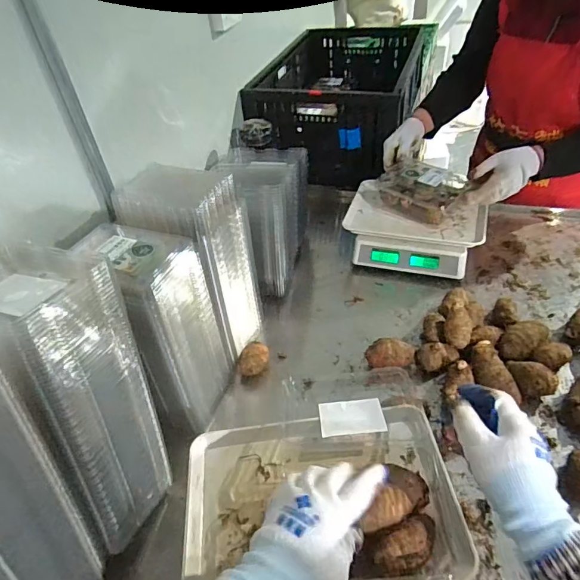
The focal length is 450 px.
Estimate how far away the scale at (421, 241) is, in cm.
96.3
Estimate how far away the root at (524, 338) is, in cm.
75.0
